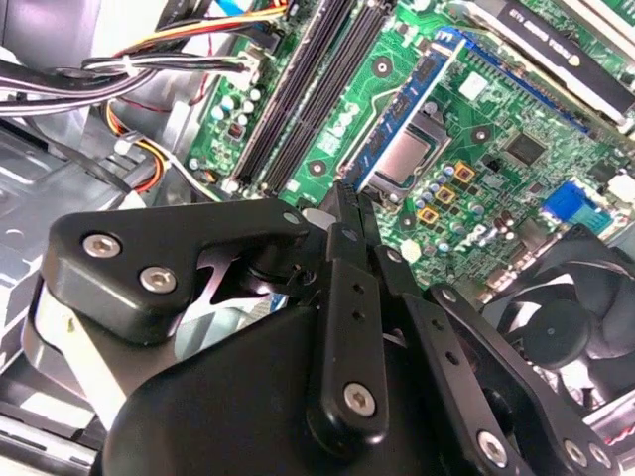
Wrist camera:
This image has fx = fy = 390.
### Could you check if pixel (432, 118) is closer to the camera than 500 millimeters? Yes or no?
Yes

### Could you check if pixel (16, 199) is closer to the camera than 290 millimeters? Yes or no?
Yes

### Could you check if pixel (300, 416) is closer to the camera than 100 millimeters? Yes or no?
Yes

